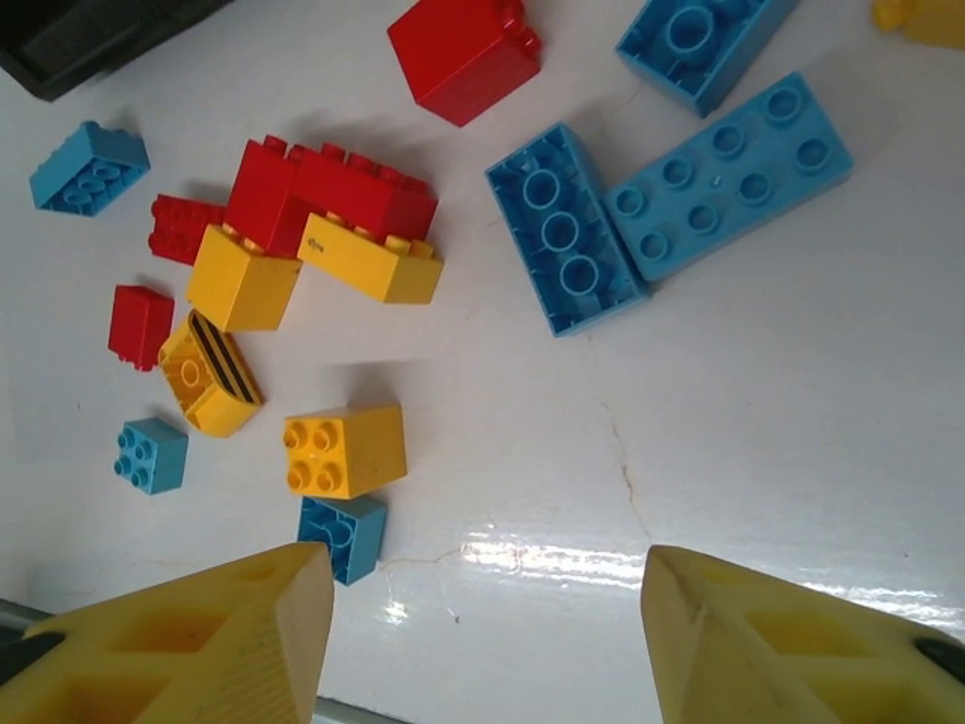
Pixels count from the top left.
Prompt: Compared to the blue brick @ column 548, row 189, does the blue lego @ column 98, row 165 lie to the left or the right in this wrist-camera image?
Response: left

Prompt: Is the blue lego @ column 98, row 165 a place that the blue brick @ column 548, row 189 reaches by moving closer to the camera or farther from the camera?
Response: farther

